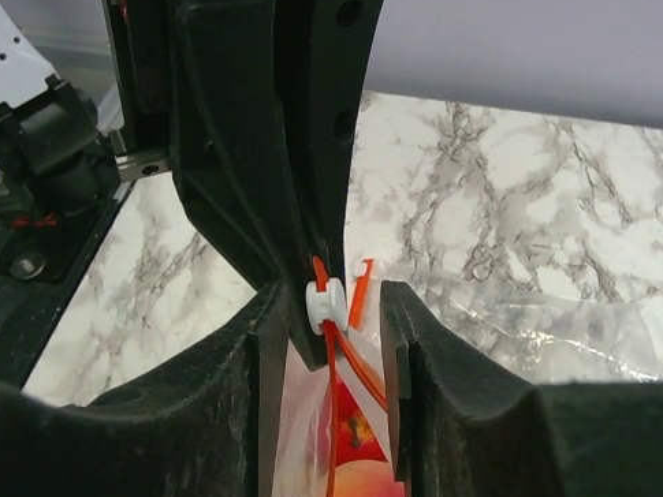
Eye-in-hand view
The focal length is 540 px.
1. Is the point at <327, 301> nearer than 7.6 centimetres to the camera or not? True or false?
False.
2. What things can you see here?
I can see black gripper fingers, another black mechanical arm, a clear plastic bag with orange edging, a small white piece on it, something red and orange, and a marbled surface.
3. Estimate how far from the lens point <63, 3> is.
It's about 72.2 centimetres away.
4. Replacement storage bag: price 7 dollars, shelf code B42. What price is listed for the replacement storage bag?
7 dollars
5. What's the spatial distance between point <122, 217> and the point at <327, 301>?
Estimated: 46.5 centimetres.
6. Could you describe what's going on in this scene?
Black gripper fingers reach in from the bottom of the view towards a small white piece on the orange edging of a clear plastic bag. Another black mechanical arm comes down from above to the same spot. The bag lies on a white surface with grey-brown marbling, and something red and orange shows at the bottom.
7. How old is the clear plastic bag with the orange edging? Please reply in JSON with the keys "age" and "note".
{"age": null, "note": "The photo doesn't show how old the bag is, so I can't tell."}
